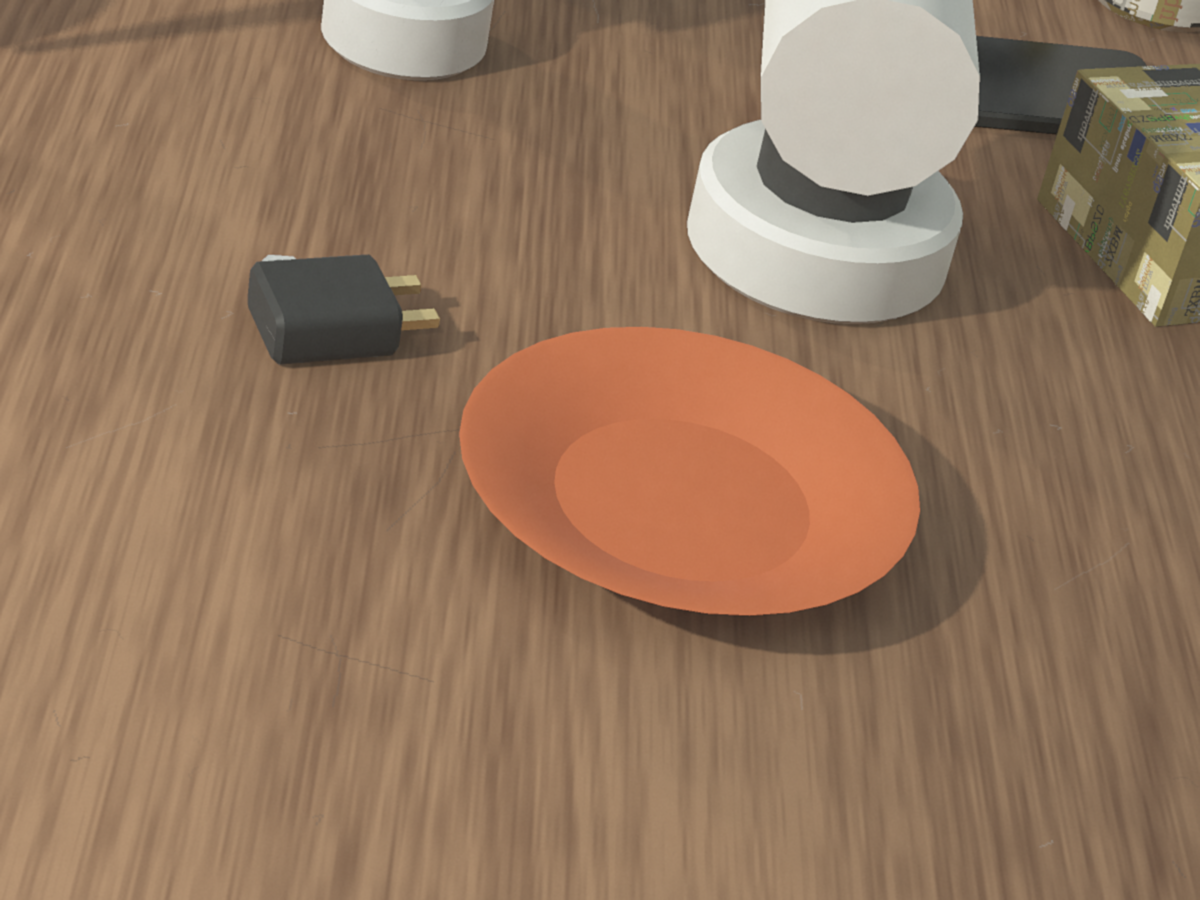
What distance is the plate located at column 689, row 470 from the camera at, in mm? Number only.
861

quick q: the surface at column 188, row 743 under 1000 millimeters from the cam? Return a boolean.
True

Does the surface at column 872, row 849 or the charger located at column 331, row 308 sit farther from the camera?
charger located at column 331, row 308

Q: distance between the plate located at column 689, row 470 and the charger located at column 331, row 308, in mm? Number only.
139

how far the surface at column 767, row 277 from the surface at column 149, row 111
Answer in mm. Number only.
262

